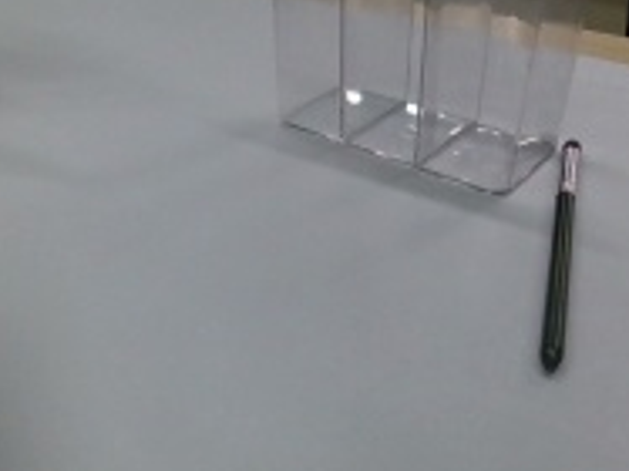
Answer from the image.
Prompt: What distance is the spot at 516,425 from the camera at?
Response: 0.216 m

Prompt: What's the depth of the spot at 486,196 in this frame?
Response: 0.320 m

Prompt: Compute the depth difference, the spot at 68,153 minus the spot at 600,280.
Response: 0.091 m

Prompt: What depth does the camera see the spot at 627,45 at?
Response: 0.514 m

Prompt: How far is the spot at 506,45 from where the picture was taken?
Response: 0.283 m

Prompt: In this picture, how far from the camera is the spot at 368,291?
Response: 0.268 m

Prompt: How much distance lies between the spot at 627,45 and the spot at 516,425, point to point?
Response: 0.380 m

